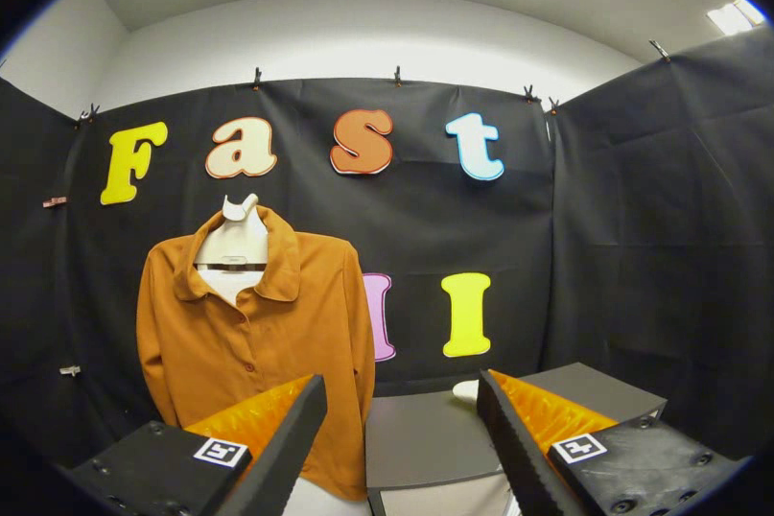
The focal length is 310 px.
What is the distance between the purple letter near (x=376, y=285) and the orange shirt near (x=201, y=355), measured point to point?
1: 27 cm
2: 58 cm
2
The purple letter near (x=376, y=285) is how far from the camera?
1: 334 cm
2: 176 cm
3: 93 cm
3
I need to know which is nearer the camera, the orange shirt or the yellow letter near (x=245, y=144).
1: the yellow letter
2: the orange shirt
2
